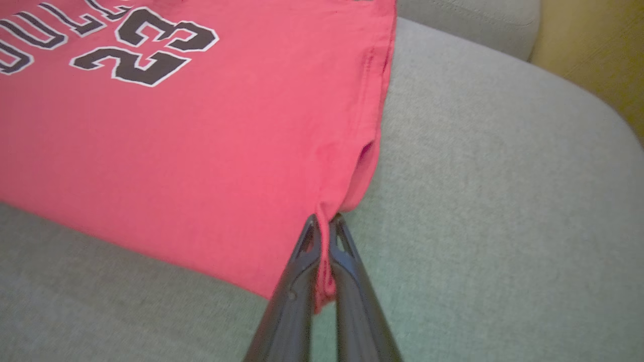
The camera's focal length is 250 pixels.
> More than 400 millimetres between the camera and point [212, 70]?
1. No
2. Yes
1. No
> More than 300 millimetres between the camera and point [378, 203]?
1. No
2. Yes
1. No
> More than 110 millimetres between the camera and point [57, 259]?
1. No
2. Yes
2. Yes
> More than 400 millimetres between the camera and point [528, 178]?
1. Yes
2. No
2. No
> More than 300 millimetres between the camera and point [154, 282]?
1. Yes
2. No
2. No
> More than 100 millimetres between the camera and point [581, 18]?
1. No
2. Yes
2. Yes
